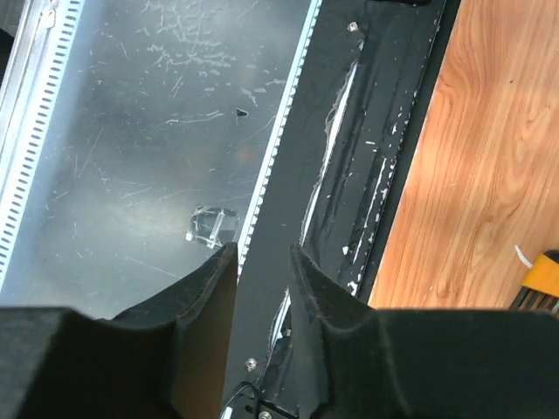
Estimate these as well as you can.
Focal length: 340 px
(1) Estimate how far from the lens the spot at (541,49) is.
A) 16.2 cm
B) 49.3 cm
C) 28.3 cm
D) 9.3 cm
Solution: C
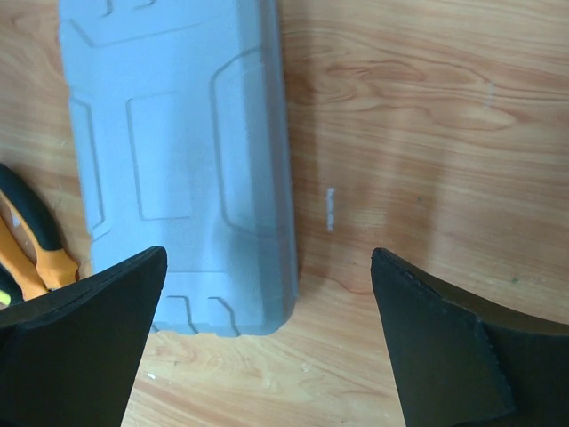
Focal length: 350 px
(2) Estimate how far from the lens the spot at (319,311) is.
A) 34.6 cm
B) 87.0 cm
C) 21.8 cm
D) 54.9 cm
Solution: C
